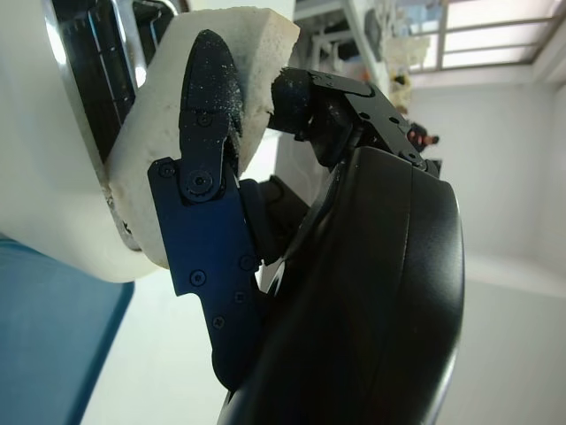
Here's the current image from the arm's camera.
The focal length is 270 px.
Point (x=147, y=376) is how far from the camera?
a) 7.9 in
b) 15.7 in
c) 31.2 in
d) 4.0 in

b) 15.7 in

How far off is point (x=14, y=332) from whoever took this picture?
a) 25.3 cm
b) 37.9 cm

a) 25.3 cm

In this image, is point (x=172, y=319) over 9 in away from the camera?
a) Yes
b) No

a) Yes

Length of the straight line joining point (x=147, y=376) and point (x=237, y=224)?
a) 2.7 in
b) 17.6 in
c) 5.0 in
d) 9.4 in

b) 17.6 in

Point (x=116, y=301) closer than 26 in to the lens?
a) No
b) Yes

b) Yes

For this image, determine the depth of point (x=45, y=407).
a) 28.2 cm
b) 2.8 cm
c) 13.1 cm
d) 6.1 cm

a) 28.2 cm

